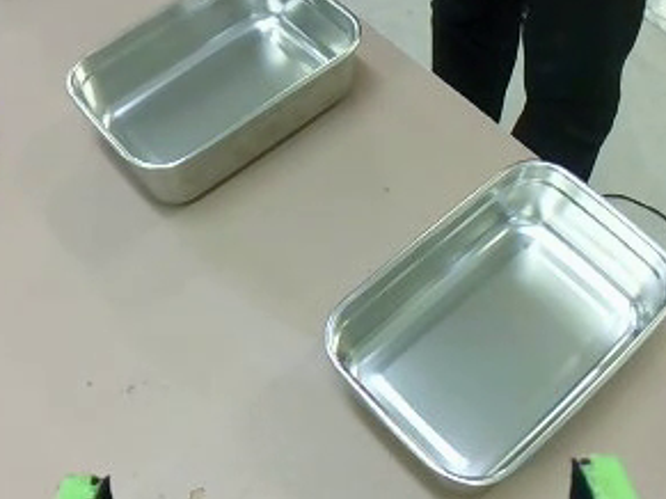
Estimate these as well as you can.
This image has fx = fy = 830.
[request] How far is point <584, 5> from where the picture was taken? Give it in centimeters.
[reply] 95.4 cm.
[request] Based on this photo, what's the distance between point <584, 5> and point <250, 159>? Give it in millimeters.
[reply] 593 mm.
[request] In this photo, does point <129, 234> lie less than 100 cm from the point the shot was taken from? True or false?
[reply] True.
